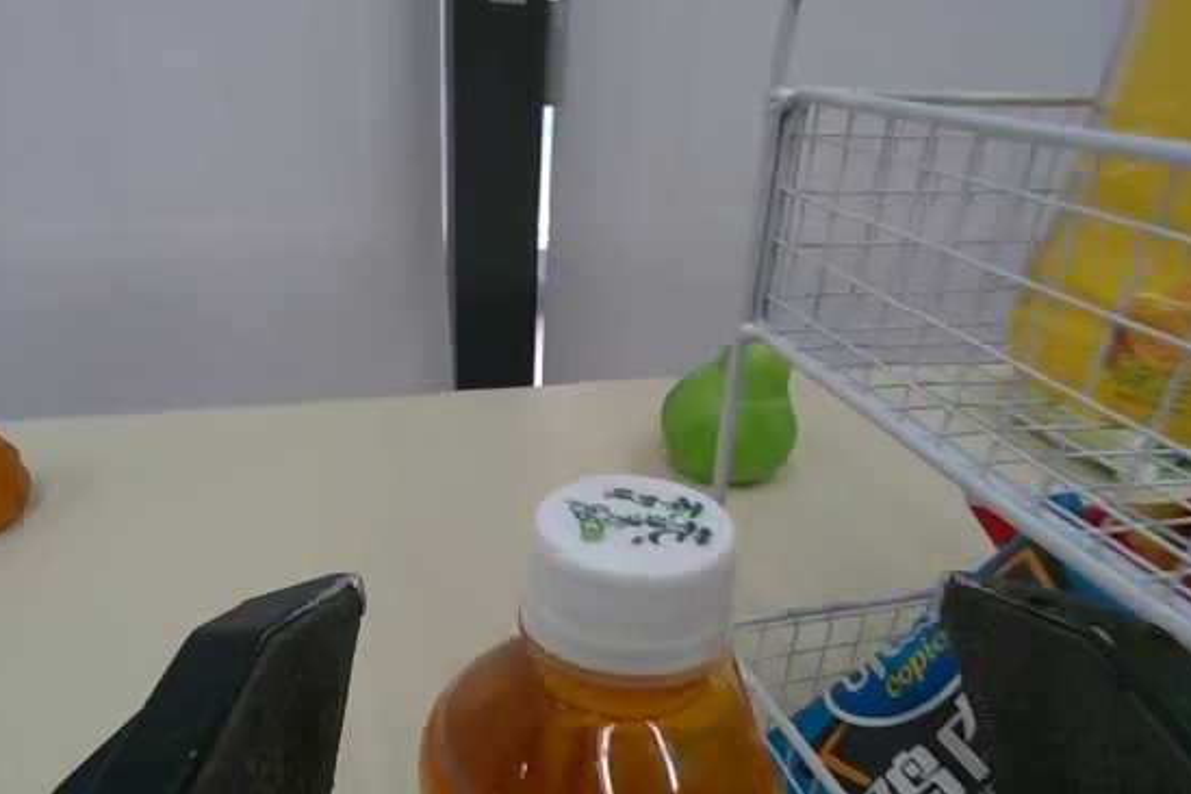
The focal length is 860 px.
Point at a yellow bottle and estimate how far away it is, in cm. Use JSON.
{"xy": [602, 790], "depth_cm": 12.0}
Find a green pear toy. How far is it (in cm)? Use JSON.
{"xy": [693, 408], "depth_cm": 45.8}
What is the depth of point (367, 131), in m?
0.631
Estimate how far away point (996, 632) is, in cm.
9.0
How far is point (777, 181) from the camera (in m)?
0.196
